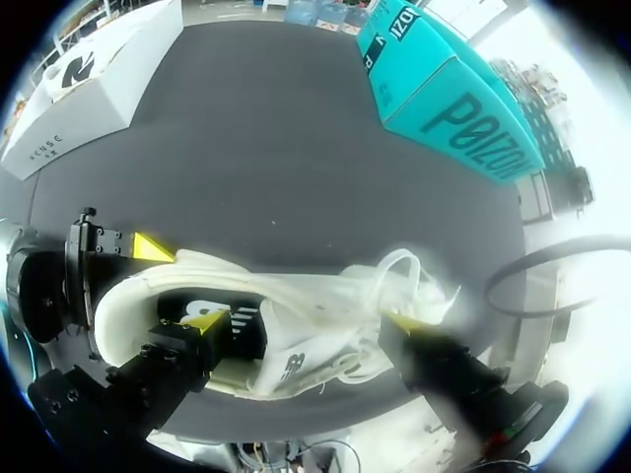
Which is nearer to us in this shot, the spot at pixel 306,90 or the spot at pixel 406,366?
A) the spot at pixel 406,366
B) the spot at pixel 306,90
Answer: A
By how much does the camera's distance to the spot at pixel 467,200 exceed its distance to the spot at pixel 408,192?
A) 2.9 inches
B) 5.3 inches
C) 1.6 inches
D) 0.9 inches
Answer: C
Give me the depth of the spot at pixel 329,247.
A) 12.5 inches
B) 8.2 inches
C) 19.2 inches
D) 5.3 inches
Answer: B
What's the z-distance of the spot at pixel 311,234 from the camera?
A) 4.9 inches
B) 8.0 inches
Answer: B
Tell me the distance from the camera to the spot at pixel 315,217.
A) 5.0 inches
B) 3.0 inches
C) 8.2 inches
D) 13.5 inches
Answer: C
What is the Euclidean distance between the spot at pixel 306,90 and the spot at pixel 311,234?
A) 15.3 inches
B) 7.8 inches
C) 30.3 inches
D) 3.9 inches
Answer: B
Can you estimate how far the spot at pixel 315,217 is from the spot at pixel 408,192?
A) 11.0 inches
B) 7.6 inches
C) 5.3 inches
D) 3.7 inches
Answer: C
